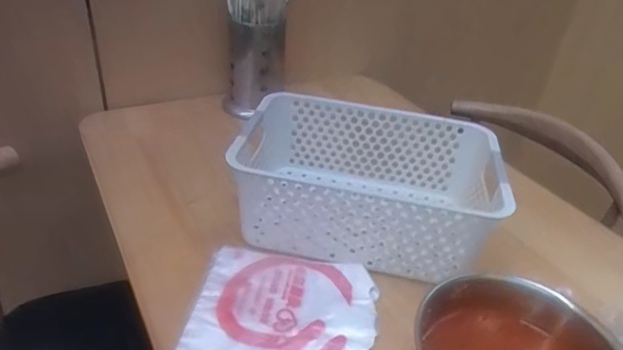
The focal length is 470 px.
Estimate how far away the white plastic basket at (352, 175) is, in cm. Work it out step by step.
Endpoints: (225, 155), (513, 212)
True size: about 36.4 cm
Size in the image = sqrt((513 - 225)^2 + (212 - 155)^2) = 294 px
Depth = focal length * true size / size in the image = 470 * 36.4 / 294 = 58.2 cm
